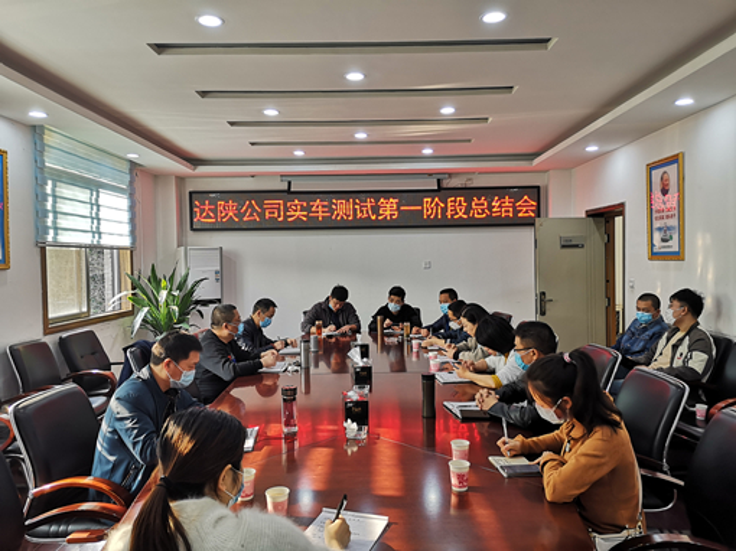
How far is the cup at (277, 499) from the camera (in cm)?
174.1
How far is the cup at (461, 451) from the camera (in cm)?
237.8
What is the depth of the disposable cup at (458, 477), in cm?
195.0
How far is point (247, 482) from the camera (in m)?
2.049
